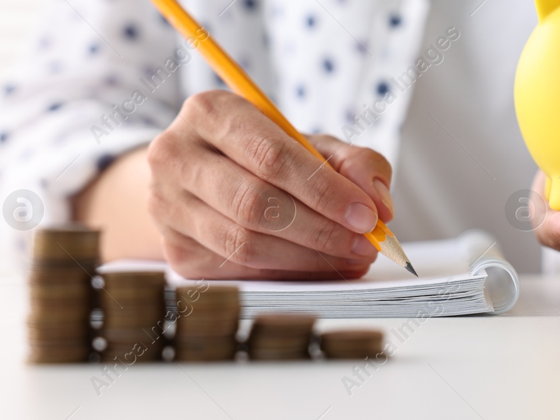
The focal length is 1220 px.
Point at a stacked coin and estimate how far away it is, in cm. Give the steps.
Location: (62, 294)
Opposite edges: (55, 362), (68, 226)
Span in pixels = sqrt((68 - 55)^2 + (362 - 226)^2) = 137 px
Physical span: about 4.3 cm
Distance from the camera = focal length * physical span / span in pixels = 1220 * 4.3 / 137 = 38.3 cm
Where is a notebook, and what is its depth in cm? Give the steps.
Location: (388, 284)
Opposite edges: (102, 269), (517, 277)
Span in pixels = sqrt((517 - 102)^2 + (277 - 269)^2) = 415 px
Physical span: about 15.6 cm
Distance from the camera = focal length * physical span / span in pixels = 1220 * 15.6 / 415 = 45.9 cm
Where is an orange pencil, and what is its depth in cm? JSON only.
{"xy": [243, 86], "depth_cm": 51.4}
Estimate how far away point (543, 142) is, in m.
0.464
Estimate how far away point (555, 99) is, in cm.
45.4
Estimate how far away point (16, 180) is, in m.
0.627
